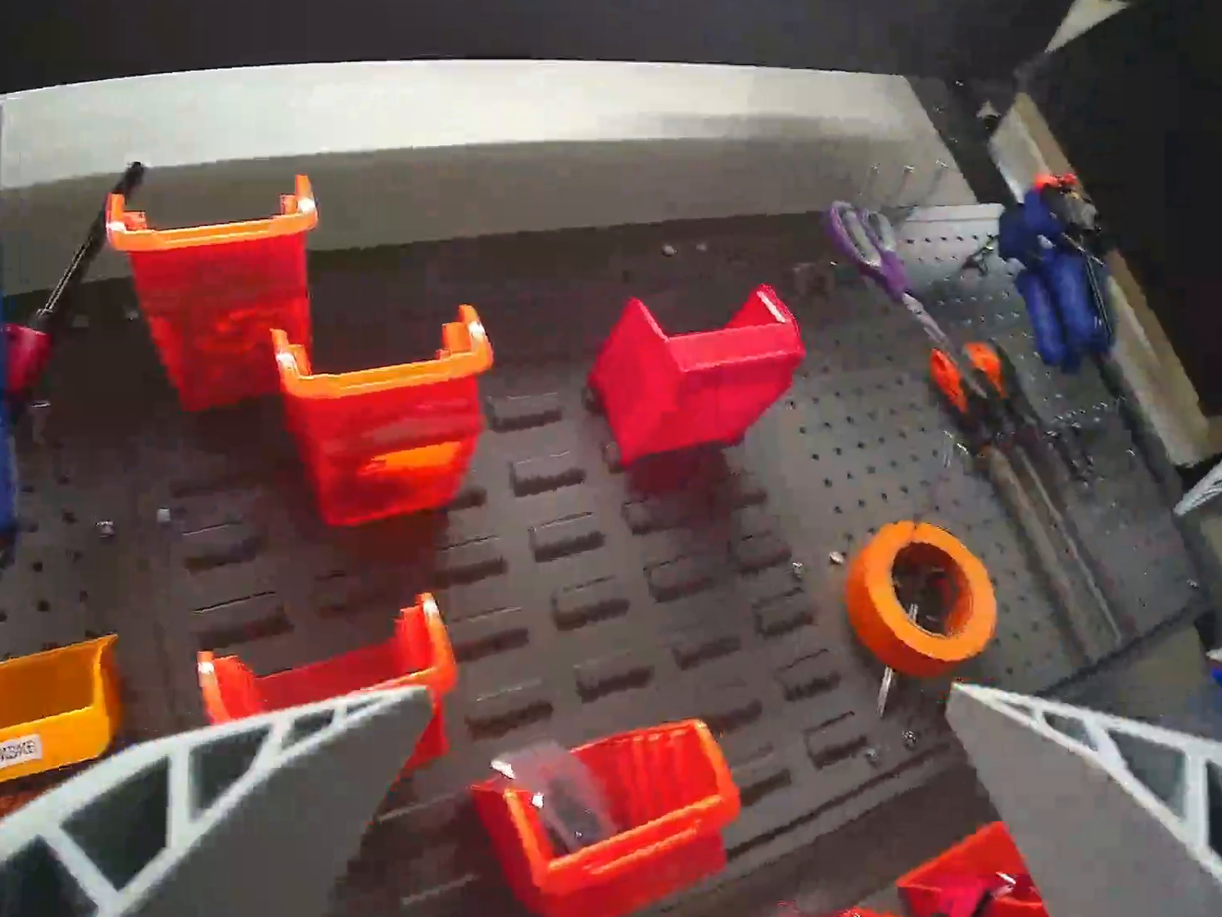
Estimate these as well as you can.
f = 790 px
The camera sees the pegboard at (x=662, y=590) at a depth of 57.8 cm.
The width across the orange tape roll at (x=917, y=652) works out to 11.5 cm.
